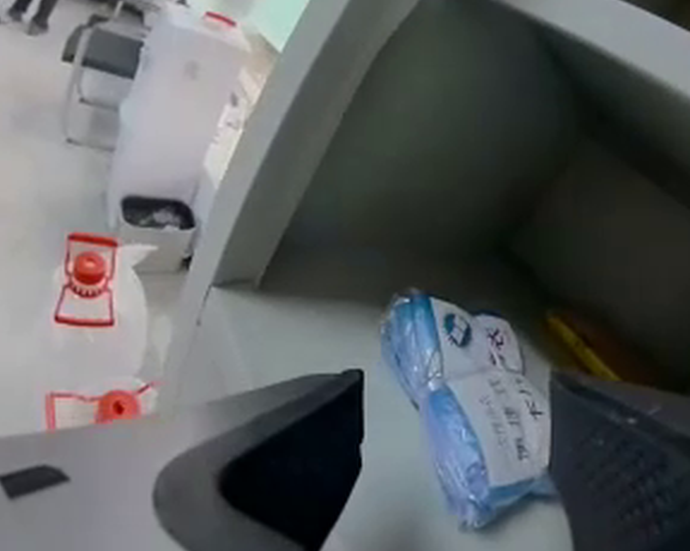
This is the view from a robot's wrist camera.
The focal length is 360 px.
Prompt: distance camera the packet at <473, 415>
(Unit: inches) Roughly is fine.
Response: about 7 in

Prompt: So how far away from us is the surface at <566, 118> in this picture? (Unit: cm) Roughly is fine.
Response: about 30 cm

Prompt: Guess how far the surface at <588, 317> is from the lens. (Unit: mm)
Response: about 382 mm

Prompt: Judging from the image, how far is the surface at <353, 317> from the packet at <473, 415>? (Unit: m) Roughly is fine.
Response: about 0.09 m

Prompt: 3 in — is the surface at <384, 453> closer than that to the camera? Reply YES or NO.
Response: NO

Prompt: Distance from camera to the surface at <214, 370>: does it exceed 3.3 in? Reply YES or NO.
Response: YES

